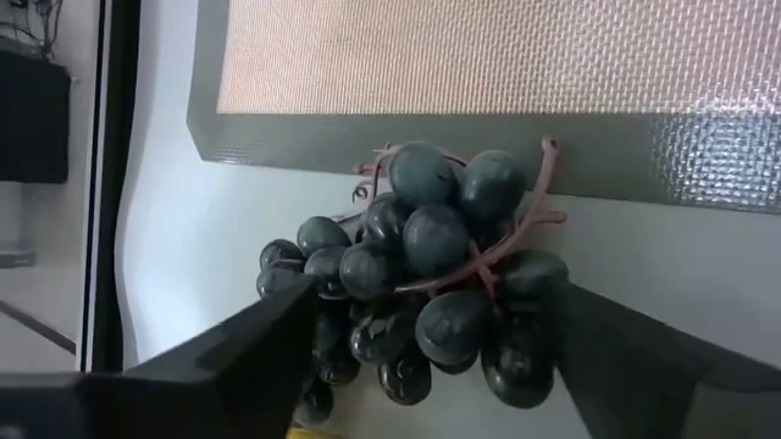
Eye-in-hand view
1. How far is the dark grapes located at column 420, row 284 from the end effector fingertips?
The dark grapes located at column 420, row 284 sits 0.3 cm from the gripper's fingertips.
